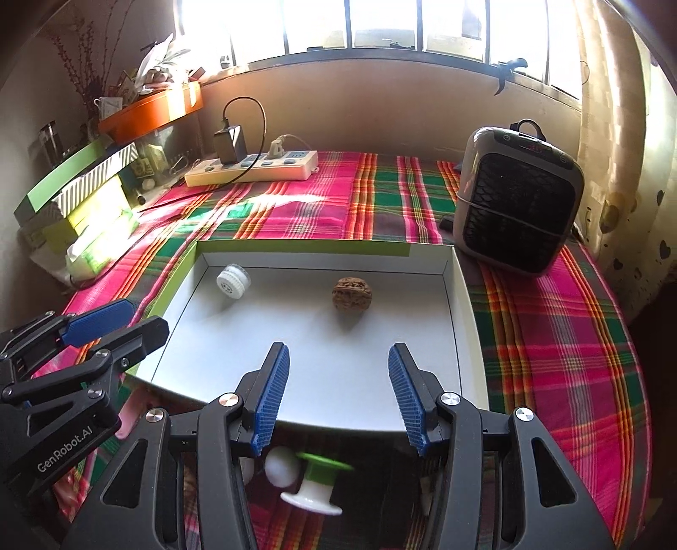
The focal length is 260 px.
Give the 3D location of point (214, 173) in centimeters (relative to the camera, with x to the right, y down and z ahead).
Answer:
(-21.7, -19.6, 39.7)

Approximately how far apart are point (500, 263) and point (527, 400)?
13.1 cm

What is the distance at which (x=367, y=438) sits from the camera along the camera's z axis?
12.6 centimetres

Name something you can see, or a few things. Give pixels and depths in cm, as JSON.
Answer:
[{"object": "tray", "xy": [458, 280], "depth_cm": 18.4}]

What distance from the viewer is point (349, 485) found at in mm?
112

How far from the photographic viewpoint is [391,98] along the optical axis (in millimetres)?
415

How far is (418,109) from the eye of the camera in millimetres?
415

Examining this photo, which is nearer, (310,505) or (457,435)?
(457,435)

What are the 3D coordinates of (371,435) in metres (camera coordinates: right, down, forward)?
(0.018, 0.080, 0.119)

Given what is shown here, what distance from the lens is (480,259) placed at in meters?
0.231

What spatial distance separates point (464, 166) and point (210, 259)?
263mm

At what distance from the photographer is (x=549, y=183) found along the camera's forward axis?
0.479 feet

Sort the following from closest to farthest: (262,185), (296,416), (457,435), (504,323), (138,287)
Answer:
(457,435)
(296,416)
(504,323)
(138,287)
(262,185)

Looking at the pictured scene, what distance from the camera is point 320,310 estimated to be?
208 mm

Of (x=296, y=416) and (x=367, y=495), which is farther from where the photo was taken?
(x=296, y=416)

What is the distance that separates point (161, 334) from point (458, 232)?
254 mm

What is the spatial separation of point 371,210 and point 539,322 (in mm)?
225

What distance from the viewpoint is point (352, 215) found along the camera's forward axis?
30.1 cm
